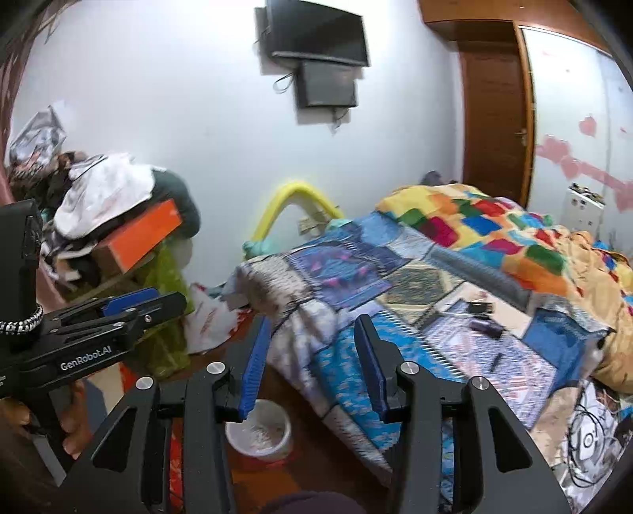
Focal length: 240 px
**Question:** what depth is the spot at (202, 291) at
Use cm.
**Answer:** It's roughly 101.0 cm from the lens.

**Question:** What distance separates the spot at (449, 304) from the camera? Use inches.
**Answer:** Maybe 19.6 in.

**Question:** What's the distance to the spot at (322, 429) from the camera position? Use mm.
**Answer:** 694 mm or so.

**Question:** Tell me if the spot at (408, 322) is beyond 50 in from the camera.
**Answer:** no

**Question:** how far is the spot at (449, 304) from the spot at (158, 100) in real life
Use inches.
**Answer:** Straight line: 52.3 in.

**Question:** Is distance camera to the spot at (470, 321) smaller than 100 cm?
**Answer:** yes

